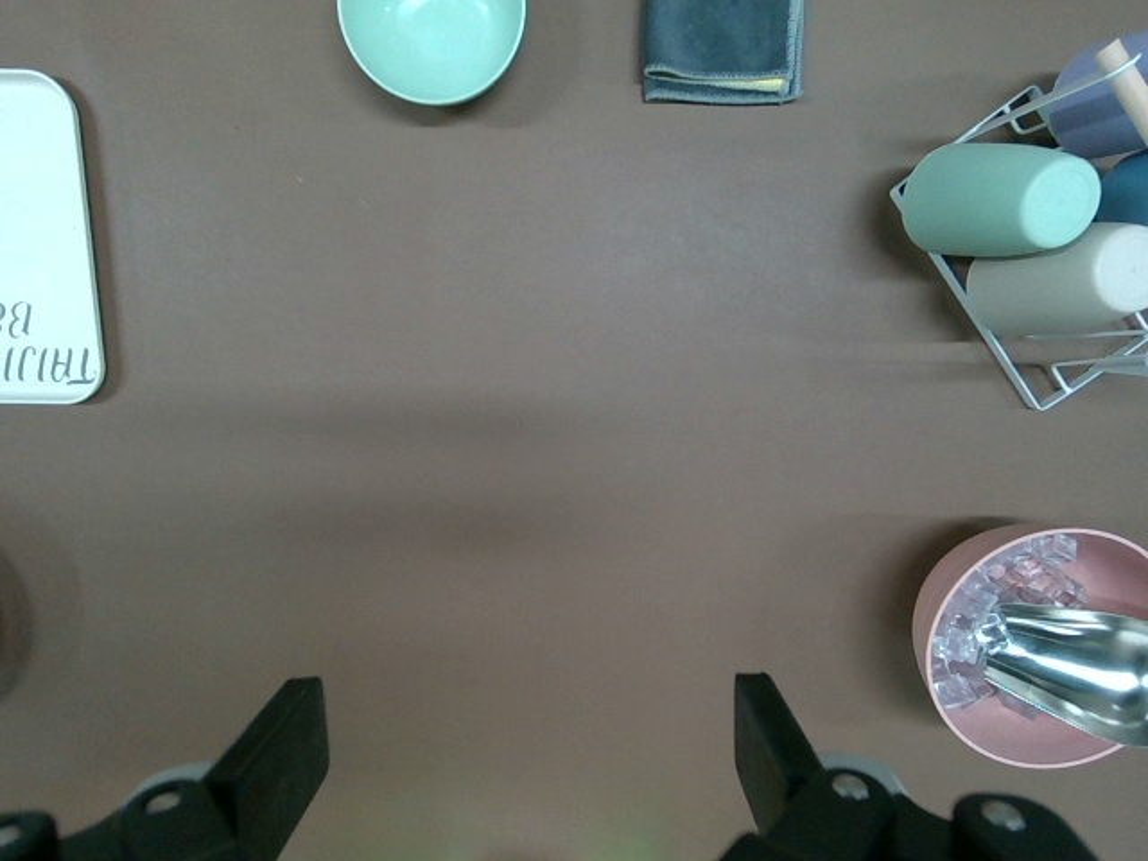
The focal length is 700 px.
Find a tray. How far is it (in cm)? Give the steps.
Pixel: (49, 305)
Endpoints: (52, 81), (52, 402)
Size in the image = 402 - 81 = 321 px
Physical size ≈ 26.2 cm
Depth = focal length × physical size / size in the image = 700 × 26.2 / 321 = 57.1 cm
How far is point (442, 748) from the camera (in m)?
0.643
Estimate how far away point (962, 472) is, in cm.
59.5
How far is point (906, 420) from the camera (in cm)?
58.9
